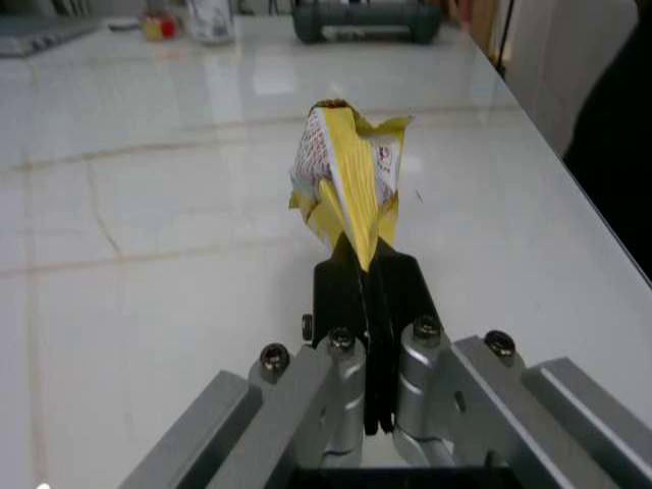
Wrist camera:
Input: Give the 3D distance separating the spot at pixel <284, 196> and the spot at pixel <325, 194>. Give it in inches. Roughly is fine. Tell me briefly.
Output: The distance from the spot at pixel <284, 196> to the spot at pixel <325, 194> is 4in.
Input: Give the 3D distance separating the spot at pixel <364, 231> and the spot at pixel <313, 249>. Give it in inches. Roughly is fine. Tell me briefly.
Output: The distance from the spot at pixel <364, 231> to the spot at pixel <313, 249> is 3in.
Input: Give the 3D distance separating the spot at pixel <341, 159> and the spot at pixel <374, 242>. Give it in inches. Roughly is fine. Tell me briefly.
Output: The distance from the spot at pixel <341, 159> to the spot at pixel <374, 242> is 1in.
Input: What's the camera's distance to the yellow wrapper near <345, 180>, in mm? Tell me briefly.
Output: Looking through the camera, the yellow wrapper near <345, 180> is about 126mm away.
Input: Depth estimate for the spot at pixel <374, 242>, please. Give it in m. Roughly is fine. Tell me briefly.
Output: In this image, the depth of the spot at pixel <374, 242> is roughly 0.12m.
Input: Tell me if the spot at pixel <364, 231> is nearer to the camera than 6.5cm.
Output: No
